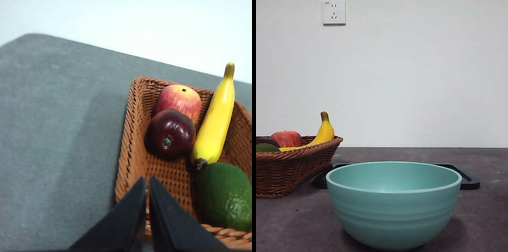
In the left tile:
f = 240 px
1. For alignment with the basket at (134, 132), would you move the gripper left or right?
left
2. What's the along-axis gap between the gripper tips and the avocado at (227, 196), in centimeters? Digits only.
8.2
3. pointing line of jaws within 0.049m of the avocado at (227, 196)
no
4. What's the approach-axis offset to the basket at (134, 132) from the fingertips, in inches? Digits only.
5.3
